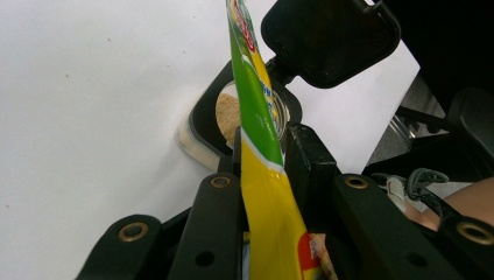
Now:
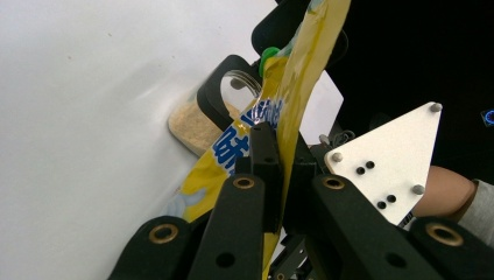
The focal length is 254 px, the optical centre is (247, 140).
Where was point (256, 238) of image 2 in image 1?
on the gripper
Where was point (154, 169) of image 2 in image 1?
[163, 186]
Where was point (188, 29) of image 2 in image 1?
[202, 11]
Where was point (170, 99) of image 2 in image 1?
[181, 104]
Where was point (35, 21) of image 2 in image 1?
[30, 40]
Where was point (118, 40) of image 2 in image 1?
[119, 43]
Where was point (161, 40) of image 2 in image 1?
[169, 32]
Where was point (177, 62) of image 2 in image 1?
[189, 57]
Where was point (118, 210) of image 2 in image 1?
hidden
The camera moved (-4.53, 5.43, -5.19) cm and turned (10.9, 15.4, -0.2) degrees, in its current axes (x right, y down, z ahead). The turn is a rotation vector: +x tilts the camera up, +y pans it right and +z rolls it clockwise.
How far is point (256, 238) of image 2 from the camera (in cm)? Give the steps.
In image 1: it moves with the camera, so can't triangulate
Depth ~ 5.5 cm
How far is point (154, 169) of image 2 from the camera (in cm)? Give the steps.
In image 1: (163, 186)
Lens distortion: small
Corrected for the turn = (163, 186) rotated by (-10.9, -15.4, 0.2) degrees = (69, 249)
Disparity in x = 69 - 154 = -85 px
Pixels from centre = 69 - 247 = -178 px
Depth = (focal length * move right - pixels from centre * move ahead) / disparity = (254 * (-4.53) - (-178) * (-5.19)) / (-85) = (-1150.62 - 923.82) / (-85) = -2074.44 / (-85) = 24.4 cm
